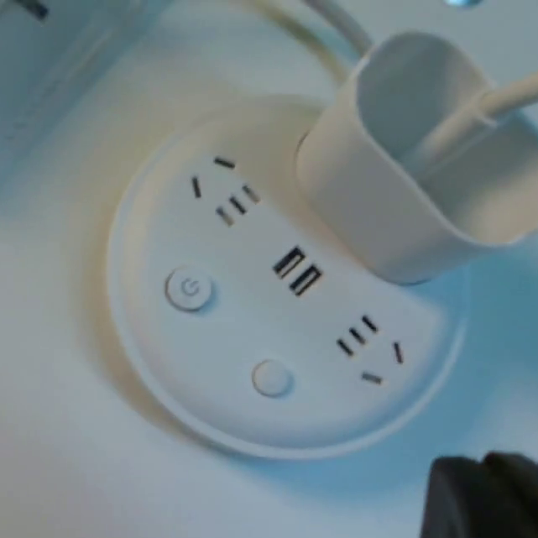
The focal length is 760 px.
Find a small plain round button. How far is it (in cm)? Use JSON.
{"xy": [190, 288], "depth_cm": 25.6}
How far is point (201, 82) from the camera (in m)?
0.30
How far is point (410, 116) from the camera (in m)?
0.23
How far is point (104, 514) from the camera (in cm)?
27.5
